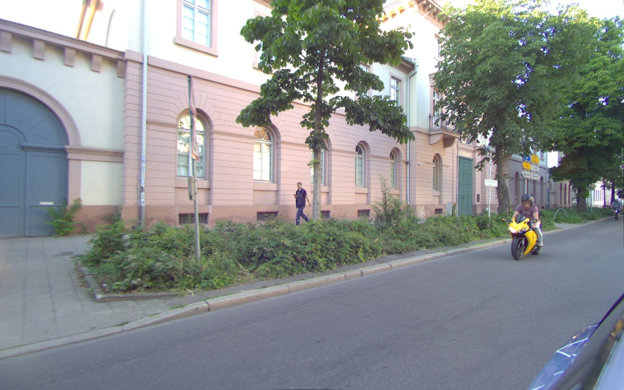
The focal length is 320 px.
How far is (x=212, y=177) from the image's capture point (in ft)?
39.0

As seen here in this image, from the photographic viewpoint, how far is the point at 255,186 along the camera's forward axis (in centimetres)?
1318

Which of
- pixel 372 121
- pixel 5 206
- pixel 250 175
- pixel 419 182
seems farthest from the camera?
pixel 419 182

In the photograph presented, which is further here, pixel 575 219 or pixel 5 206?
pixel 575 219

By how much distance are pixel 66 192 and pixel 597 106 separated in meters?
37.7

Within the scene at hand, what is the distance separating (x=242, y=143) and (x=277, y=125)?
1.87 metres

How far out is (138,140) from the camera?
1020cm

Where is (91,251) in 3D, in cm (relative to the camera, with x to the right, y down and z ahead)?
(-433, 115, 645)

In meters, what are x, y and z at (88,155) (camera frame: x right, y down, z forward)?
(-6.56, -1.04, 9.67)

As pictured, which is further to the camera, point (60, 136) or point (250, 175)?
point (250, 175)

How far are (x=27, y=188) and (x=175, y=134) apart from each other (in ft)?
14.2

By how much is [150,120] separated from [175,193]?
2.45 meters

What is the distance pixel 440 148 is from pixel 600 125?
39.6ft

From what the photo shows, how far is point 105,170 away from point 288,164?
6.76 metres

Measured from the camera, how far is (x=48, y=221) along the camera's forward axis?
8.91 m

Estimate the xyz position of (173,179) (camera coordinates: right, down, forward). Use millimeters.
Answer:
(-4550, -371, 10936)

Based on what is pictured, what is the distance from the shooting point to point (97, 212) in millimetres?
9790

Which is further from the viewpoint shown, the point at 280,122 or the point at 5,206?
the point at 280,122

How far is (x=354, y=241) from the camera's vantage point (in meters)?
7.91

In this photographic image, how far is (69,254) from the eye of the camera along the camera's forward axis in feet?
23.4

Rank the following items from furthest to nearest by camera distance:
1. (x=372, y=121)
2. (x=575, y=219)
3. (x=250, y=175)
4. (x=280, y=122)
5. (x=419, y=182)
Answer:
(x=575, y=219) → (x=419, y=182) → (x=280, y=122) → (x=250, y=175) → (x=372, y=121)

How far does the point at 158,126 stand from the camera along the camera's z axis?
10.6 metres

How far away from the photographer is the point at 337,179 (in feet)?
52.6
